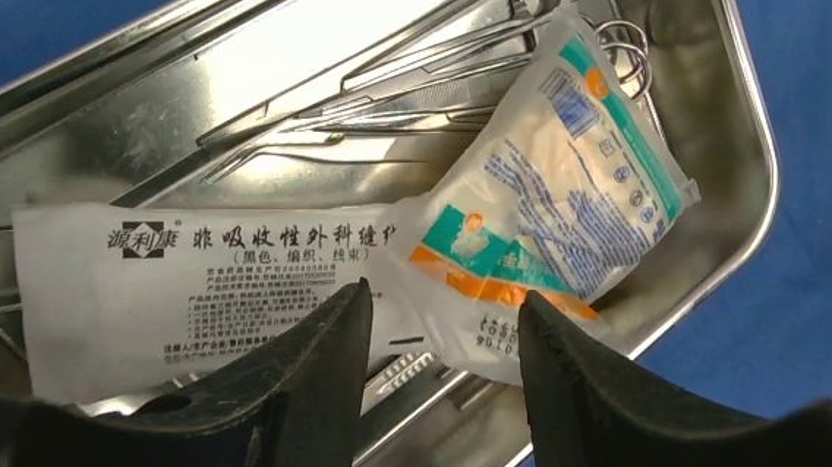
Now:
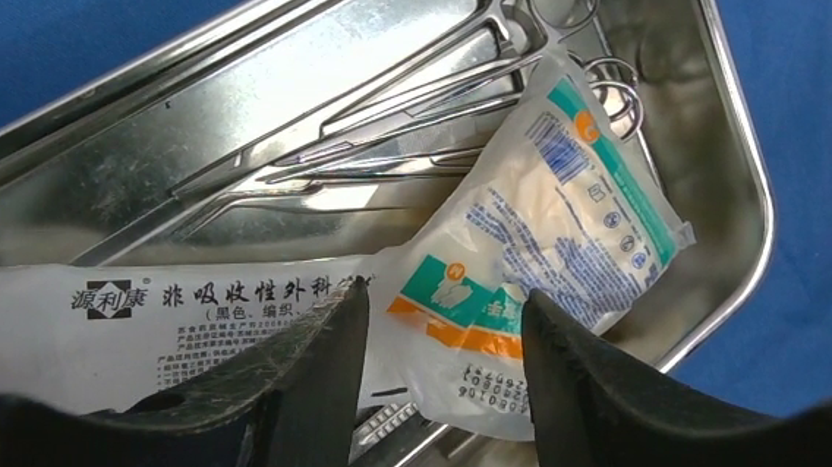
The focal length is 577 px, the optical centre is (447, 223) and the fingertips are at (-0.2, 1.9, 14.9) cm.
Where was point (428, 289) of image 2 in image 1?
[447, 239]
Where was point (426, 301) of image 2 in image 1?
[446, 251]
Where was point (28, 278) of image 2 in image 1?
[67, 217]
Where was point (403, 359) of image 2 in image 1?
[422, 308]
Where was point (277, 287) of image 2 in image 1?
[301, 233]
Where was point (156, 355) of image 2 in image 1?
[186, 295]
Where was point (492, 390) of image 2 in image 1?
[508, 339]
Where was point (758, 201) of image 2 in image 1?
[763, 161]
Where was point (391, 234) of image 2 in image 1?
[411, 185]
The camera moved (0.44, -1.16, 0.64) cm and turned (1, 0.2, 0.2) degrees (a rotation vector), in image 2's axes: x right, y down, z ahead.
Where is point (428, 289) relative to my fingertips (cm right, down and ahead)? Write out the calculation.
Match in image 1: (447, 239)
Lens distortion: small
Corrected for the turn = (447, 239) rotated by (-1, -0.2, -0.2) degrees = (445, 249)
Shift in y = 249 - 289 = -40 px
Pixels from centre = 249 - 223 = 26 px
Depth = (focal length · move down - pixels from centre · move ahead) / shift = (577 · (-1.16) - 26 · 0.64) / (-40) = (-669.32 - 16.64) / (-40) = -685.96 / (-40) = 17.1 cm
Right of the camera = (x - centre x) · depth / focal length = (428 - 447) · 17.1 / 577 = -0.6 cm
Down from the camera = (y - centre y) · depth / focal length = (289 - 223) · 17.1 / 577 = 2.0 cm
Offset = (right, down, depth) - fingertips = (-0.6, 2.0, 17.1) - (-0.2, 1.9, 14.9) = (-0.4, 0.1, 2.2) cm
Between the fingers? maybe
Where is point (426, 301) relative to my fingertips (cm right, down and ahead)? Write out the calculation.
Match in image 1: (446, 251)
Lens distortion: small
Corrected for the turn = (446, 251) rotated by (-1, -0.2, -0.2) degrees = (444, 261)
Shift in y = 261 - 301 = -40 px
Pixels from centre = 261 - 223 = 38 px
Depth = (focal length · move down - pixels from centre · move ahead) / shift = (577 · (-1.16) - 38 · 0.64) / (-40) = (-669.32 - 24.32) / (-40) = -693.64 / (-40) = 17.3 cm
Right of the camera = (x - centre x) · depth / focal length = (426 - 447) · 17.3 / 577 = -0.6 cm
Down from the camera = (y - centre y) · depth / focal length = (301 - 223) · 17.3 / 577 = 2.3 cm
Offset = (right, down, depth) - fingertips = (-0.6, 2.3, 17.3) - (-0.2, 1.9, 14.9) = (-0.4, 0.4, 2.4) cm
Between the fingers? no
